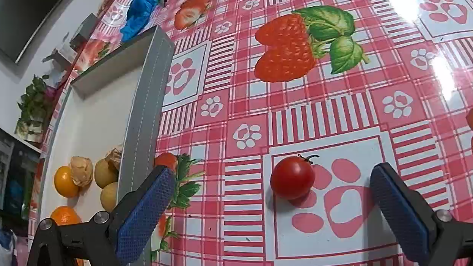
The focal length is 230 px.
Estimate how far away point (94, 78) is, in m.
0.262
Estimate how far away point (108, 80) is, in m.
0.266
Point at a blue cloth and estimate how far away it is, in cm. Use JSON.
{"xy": [140, 12], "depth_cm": 33.5}
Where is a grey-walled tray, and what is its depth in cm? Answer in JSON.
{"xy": [144, 107], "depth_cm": 17.4}
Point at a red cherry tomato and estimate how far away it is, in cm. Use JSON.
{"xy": [292, 177], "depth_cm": 10.8}
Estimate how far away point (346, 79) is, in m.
0.146
